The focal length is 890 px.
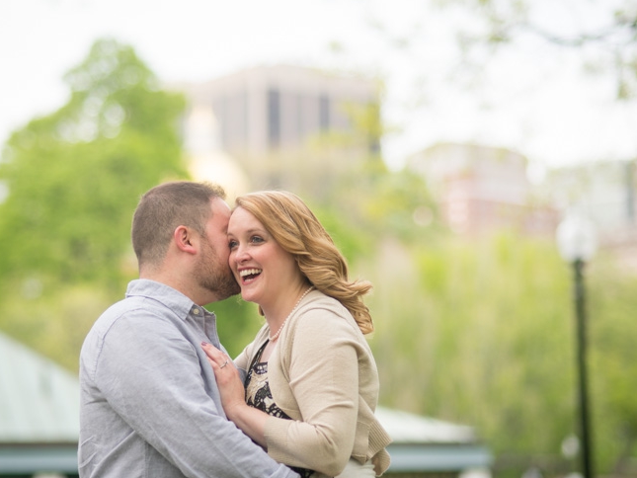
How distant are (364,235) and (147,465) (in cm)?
4619

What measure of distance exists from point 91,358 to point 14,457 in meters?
12.3

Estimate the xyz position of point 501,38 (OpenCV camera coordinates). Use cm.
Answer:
(183, -201, 900)

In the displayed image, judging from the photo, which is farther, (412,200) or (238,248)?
(412,200)

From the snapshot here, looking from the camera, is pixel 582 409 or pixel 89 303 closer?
pixel 582 409

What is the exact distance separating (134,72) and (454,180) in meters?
25.5

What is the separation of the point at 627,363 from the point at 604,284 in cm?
385

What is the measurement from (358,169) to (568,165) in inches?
1693

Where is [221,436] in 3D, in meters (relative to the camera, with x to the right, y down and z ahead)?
(-0.32, 0.64, 2.88)

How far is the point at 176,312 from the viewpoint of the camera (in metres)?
3.23

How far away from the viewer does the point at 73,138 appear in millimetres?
35216

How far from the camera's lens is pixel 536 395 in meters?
33.3

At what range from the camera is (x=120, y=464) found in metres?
2.99

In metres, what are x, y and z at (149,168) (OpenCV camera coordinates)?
(-6.30, -2.64, 32.97)

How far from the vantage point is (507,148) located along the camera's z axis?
9.74 m

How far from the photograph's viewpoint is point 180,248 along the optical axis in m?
3.36

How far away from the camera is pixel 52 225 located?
32191 millimetres

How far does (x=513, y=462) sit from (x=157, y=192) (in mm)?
39949

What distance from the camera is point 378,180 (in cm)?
5457

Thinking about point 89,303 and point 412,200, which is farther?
point 89,303

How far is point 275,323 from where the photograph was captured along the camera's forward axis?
3411 mm

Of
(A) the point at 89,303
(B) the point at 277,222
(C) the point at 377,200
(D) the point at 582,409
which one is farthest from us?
(A) the point at 89,303

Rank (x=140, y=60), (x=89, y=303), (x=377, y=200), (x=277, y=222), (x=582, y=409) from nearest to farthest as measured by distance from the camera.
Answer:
1. (x=277, y=222)
2. (x=377, y=200)
3. (x=582, y=409)
4. (x=89, y=303)
5. (x=140, y=60)
